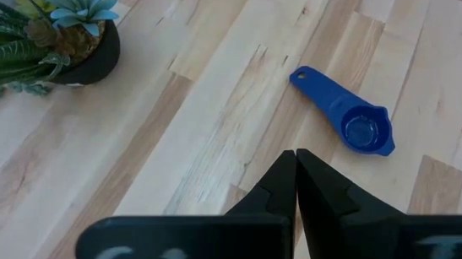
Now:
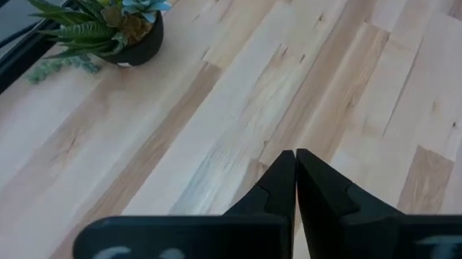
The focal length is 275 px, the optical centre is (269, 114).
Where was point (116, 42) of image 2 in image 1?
[52, 64]
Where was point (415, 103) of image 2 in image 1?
[418, 105]
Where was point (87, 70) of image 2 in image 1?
[33, 93]
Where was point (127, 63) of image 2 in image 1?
[77, 83]
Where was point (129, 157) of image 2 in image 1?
[89, 194]
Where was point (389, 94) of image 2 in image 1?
[387, 96]
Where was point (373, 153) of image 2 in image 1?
[372, 169]
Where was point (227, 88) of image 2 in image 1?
[199, 102]
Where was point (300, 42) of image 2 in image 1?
[281, 42]
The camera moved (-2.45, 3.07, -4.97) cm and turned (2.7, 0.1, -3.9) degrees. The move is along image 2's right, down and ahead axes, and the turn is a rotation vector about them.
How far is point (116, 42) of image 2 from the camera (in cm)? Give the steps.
In image 1: (52, 64)
Lens distortion: small
Without the rotation = (52, 64) rotated by (-2.7, -0.1, 3.9) degrees = (57, 63)
Disparity in x = 57 - 116 = -59 px
Pixels from centre = 57 - 269 = -212 px
Depth = (focal length * move right - pixels from centre * move ahead) / disparity = (275 * (-2.45) - (-212) * (-4.97)) / (-59) = (-673.75 - 1053.64) / (-59) = -1727.39 / (-59) = 29.3 cm
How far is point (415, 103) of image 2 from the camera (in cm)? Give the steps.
In image 1: (418, 105)
Lens distortion: small
Without the rotation = (418, 105) rotated by (-2.7, -0.1, 3.9) degrees = (417, 128)
Disparity in y = 128 - 103 = 25 px
Pixels from centre = 128 - 114 = 14 px
Depth = (focal length * move down - pixels from centre * move ahead) / disparity = (275 * 3.07 - 14 * (-4.97)) / 25 = (844.25 - (-69.58)) / 25 = 913.83 / 25 = 36.6 cm
